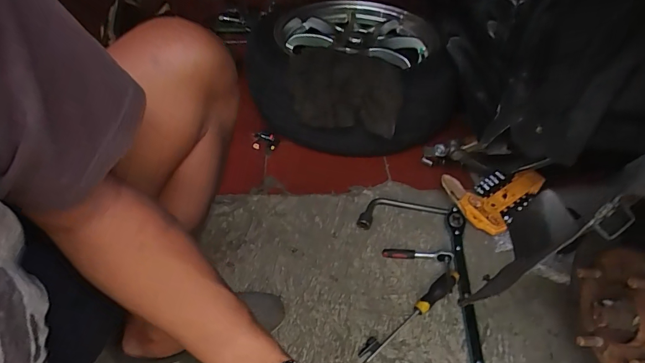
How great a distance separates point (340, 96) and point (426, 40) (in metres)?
0.460

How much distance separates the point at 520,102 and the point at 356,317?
1.561ft

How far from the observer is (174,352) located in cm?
61.4

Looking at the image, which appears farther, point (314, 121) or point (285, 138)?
point (285, 138)

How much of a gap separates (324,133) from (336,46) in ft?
0.929

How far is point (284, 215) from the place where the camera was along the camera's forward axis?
2.969 feet

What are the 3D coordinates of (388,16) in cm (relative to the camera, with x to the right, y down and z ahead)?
(21.0, -51.6, 126.4)

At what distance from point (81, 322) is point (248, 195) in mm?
488

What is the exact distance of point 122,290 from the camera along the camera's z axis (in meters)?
0.363

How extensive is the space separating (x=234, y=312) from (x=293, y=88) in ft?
2.268

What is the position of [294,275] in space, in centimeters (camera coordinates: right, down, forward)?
(-5.6, 18.9, 79.9)

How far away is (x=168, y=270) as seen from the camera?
36.7cm

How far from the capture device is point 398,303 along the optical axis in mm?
772

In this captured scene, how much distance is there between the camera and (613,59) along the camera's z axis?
1.859 feet

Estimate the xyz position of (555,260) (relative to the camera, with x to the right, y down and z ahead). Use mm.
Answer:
(484, 164, 806)

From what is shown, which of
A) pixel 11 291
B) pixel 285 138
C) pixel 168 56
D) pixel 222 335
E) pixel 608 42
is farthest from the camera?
pixel 285 138

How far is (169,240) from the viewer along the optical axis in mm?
369

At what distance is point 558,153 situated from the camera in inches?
29.96

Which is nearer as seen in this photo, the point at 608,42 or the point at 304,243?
the point at 608,42

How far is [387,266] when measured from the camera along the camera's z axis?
82.1cm

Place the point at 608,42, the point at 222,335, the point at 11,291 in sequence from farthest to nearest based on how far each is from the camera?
the point at 608,42 > the point at 222,335 > the point at 11,291

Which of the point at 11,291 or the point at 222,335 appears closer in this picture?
the point at 11,291

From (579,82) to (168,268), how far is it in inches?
24.75
